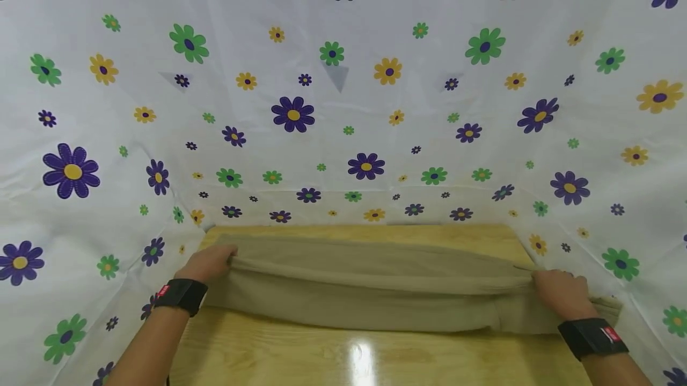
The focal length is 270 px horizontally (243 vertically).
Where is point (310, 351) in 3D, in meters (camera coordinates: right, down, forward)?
(-0.097, 0.391, 0.608)

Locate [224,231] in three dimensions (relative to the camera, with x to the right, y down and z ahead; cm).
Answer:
(-43.6, 14.5, 91.7)

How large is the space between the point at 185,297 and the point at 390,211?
59.6 cm

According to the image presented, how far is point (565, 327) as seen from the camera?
17.66 inches

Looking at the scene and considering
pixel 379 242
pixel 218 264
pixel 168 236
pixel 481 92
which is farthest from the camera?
pixel 379 242

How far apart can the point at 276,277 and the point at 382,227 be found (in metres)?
0.408

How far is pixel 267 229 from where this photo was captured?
0.897 metres

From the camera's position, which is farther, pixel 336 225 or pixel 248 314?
pixel 336 225

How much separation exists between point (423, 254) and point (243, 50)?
0.724 metres

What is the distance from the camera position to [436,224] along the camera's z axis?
0.924 m

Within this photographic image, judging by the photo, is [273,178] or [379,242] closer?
[273,178]

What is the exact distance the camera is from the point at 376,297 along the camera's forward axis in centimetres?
63.1

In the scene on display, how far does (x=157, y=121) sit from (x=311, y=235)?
0.524 metres

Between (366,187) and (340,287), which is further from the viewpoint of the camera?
(366,187)

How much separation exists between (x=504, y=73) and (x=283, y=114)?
19.56 inches

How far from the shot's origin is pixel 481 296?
0.611 m

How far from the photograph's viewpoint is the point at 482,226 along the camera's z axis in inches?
35.97

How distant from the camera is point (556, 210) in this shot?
717 mm

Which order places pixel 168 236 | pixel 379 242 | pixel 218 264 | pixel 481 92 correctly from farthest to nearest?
pixel 379 242 > pixel 168 236 > pixel 481 92 > pixel 218 264

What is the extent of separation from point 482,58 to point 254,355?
2.809 feet

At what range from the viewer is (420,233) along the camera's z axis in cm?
90.6

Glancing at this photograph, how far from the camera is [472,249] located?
851 millimetres

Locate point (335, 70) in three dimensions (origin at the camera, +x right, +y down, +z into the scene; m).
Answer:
(-0.040, -0.282, 0.567)
